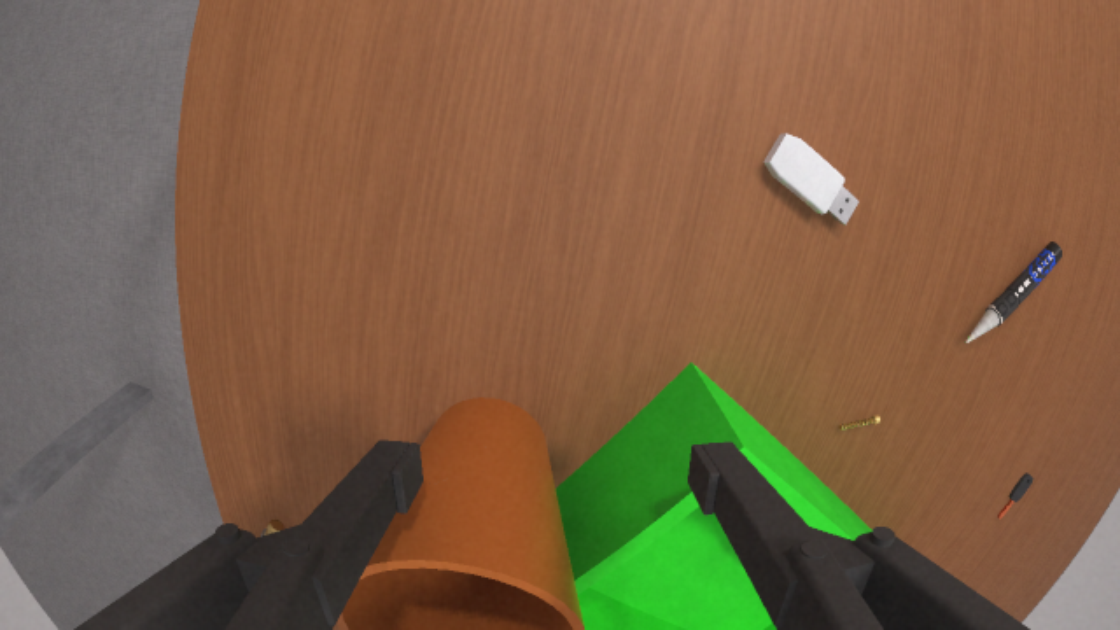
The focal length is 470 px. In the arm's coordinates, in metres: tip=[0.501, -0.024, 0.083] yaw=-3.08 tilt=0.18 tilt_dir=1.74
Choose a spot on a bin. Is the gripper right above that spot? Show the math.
Bin: pixel (657, 496)
Spot straight below the gripper: (552, 347)
Offset right in the picture ~ 0.034 m
Offset up in the picture ~ -0.032 m
Picture right, in the arm's axes = (cos(yaw), sin(yaw)) = (cos(-3.08), sin(-3.08)) = (-0.998, -0.062)
Picture up, in the arm's axes = (-sin(yaw), cos(yaw)) = (0.062, -0.998)
Move = offset right * picture right + offset up * picture up = 0.034 * (-0.998, -0.062) + (-0.032) * (0.062, -0.998) = (-0.036, 0.030) m
Target = tip + move = (0.501, -0.024) + (-0.036, 0.030) = (0.465, 0.006) m
Length of the move = sqrt((-0.036)**2 + 0.030**2) = 0.047 m
Lined up (within 0.02 m)? 0.047 >= 0.02, so no
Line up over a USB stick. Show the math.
USB stick: pixel (811, 177)
Spot straight below the gripper: (552, 347)
Offset right in the picture ~ 0.097 m
Offset up in the picture ~ 0.071 m
Picture right, in the arm's axes = (cos(yaw), sin(yaw)) = (cos(-3.08), sin(-3.08)) = (-0.998, -0.062)
Picture up, in the arm's axes = (-sin(yaw), cos(yaw)) = (0.062, -0.998)
Move = offset right * picture right + offset up * picture up = 0.097 * (-0.998, -0.062) + 0.071 * (0.062, -0.998) = (-0.092, -0.077) m
Target = tip + move = (0.501, -0.024) + (-0.092, -0.077) = (0.409, -0.101) m
Length of the move = sqrt((-0.092)**2 + (-0.077)**2) = 0.120 m
Already lined up (within 0.02 m)? 0.120 >= 0.02, so no
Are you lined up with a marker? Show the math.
Marker: pixel (1017, 291)
Spot straight below the gripper: (552, 347)
Offset right in the picture ~ 0.251 m
Offset up in the picture ~ 0.032 m
Picture right, in the arm's axes = (cos(yaw), sin(yaw)) = (cos(-3.08), sin(-3.08)) = (-0.998, -0.062)
Picture up, in the arm's axes = (-sin(yaw), cos(yaw)) = (0.062, -0.998)
Move = offset right * picture right + offset up * picture up = 0.251 * (-0.998, -0.062) + 0.032 * (0.062, -0.998) = (-0.249, -0.047) m
Target = tip + move = (0.501, -0.024) + (-0.249, -0.047) = (0.252, -0.071) m
Length of the move = sqrt((-0.249)**2 + (-0.047)**2) = 0.253 m
Lined up (within 0.02 m)? 0.253 >= 0.02, so no
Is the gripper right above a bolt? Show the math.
Bolt: pixel (861, 422)
Spot straight below the gripper: (552, 347)
Offset right in the picture ~ 0.155 m
Offset up in the picture ~ -0.042 m
Picture right, in the arm's axes = (cos(yaw), sin(yaw)) = (cos(-3.08), sin(-3.08)) = (-0.998, -0.062)
Picture up, in the arm's axes = (-sin(yaw), cos(yaw)) = (0.062, -0.998)
Move = offset right * picture right + offset up * picture up = 0.155 * (-0.998, -0.062) + (-0.042) * (0.062, -0.998) = (-0.157, 0.032) m
Target = tip + move = (0.501, -0.024) + (-0.157, 0.032) = (0.344, 0.008) m
Length of the move = sqrt((-0.157)**2 + 0.032**2) = 0.160 m
Lined up (within 0.02 m)? 0.160 >= 0.02, so no
